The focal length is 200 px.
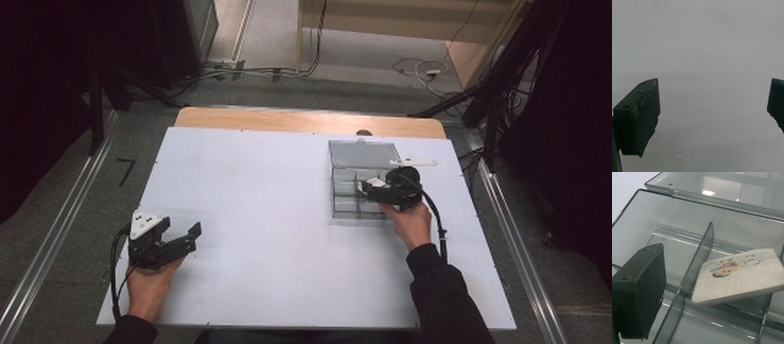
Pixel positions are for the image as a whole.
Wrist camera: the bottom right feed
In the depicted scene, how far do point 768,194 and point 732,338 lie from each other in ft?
0.476

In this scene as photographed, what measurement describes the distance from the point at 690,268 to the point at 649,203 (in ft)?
0.231

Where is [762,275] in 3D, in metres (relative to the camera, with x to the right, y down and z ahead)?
(0.038, 0.010, 0.114)

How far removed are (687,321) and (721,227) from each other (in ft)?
0.256

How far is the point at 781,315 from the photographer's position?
5.46 inches

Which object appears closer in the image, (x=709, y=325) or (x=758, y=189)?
(x=709, y=325)

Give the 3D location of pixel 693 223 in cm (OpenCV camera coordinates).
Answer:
(-0.3, -3.0, 17.4)

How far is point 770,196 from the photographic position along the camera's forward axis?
0.642 feet

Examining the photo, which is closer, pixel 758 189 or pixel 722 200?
pixel 722 200

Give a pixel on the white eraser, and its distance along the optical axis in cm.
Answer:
(740, 276), 12.1 cm

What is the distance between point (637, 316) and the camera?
2.86 inches

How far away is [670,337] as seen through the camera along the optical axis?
0.473 ft

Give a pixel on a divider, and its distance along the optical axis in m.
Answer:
(697, 266), 0.150 m

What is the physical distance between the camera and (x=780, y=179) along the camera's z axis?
205 millimetres

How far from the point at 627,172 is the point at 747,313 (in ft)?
0.741

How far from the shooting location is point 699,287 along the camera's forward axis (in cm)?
12.6

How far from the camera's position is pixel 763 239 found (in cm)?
15.1

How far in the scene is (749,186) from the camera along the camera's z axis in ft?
0.684
